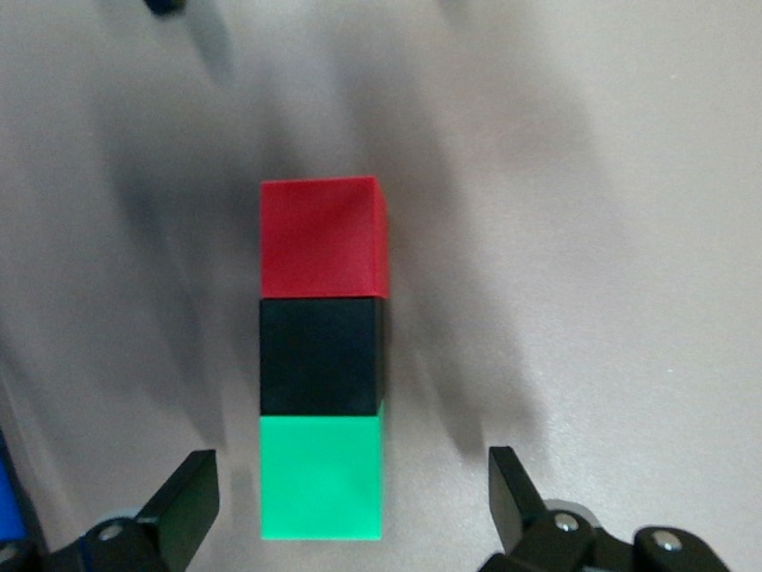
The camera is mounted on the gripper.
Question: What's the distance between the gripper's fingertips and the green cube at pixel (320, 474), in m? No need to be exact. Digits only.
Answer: 0.04

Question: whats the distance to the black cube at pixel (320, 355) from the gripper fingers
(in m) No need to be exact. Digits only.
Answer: 0.05

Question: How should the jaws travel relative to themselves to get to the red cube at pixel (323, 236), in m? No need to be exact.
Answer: 0.01 to the left, 0.08 up, 0.02 back

